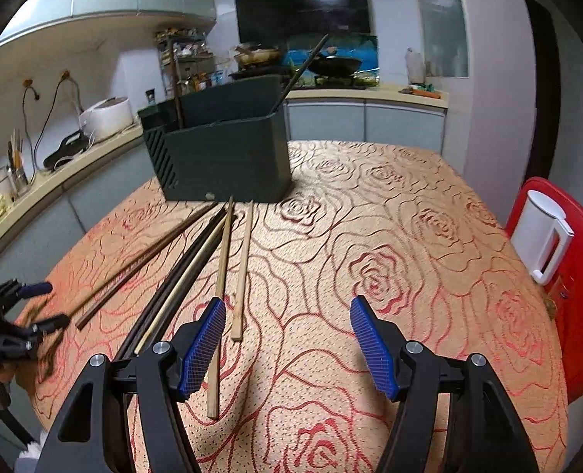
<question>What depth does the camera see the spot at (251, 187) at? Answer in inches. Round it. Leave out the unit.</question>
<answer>12</answer>
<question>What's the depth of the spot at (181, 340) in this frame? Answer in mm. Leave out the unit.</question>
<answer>78</answer>
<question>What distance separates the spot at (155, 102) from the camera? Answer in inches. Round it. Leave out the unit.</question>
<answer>44</answer>
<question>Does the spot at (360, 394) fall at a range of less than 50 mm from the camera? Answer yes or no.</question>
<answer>no</answer>
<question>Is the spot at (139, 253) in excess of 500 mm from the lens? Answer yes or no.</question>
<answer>no</answer>
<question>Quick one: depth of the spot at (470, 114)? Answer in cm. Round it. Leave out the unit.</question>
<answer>58</answer>
